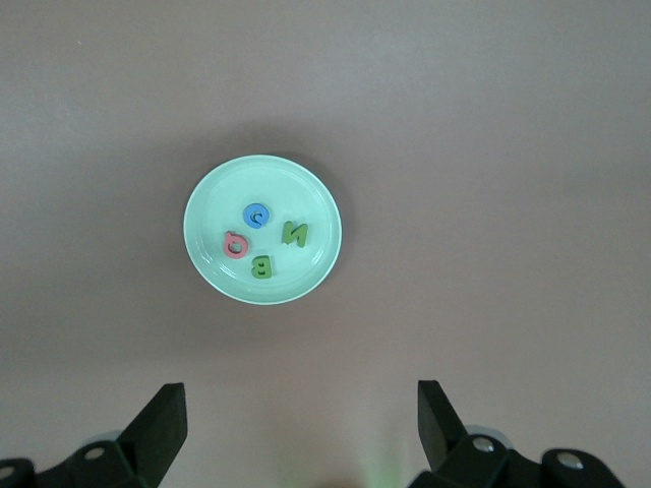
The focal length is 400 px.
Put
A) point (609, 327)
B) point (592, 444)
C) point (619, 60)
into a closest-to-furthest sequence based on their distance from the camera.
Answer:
point (619, 60)
point (609, 327)
point (592, 444)

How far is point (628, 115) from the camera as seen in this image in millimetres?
487

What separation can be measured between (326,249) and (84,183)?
0.316 metres

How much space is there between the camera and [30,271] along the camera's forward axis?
0.529 metres

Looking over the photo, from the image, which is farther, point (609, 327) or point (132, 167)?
point (609, 327)

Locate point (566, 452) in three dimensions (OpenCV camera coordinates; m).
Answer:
(0.060, 0.052, 0.098)

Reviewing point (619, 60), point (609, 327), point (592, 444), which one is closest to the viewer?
point (619, 60)

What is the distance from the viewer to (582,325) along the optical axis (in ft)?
1.935

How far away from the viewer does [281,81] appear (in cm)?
46.1

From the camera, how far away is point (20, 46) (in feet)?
1.438

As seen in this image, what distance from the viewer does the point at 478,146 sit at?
49.4 cm

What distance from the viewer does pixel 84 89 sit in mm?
456

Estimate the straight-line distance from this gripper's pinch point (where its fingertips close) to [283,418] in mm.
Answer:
516

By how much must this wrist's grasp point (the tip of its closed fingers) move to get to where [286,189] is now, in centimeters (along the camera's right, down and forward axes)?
(-4.2, -13.1, 33.7)

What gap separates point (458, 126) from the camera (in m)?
0.485

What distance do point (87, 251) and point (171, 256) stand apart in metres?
0.110

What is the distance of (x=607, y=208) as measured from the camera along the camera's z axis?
528 millimetres

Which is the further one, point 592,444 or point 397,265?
point 592,444

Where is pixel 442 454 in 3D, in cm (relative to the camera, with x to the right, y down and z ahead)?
(3.4, 6.1, 11.5)

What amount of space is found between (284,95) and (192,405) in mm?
481

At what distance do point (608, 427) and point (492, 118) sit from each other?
1.862 feet

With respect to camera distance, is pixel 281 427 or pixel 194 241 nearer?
pixel 194 241

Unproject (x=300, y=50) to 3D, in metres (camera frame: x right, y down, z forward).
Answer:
(-0.031, -0.225, 0.450)

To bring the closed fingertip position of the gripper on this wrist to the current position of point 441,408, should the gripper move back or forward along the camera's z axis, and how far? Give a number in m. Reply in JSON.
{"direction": "back", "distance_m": 0.040}

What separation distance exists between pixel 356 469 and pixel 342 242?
16.34 inches

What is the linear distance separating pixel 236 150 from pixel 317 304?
9.29 inches

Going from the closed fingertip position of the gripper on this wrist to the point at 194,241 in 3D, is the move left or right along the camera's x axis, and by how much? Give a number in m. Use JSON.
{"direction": "left", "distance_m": 0.159}
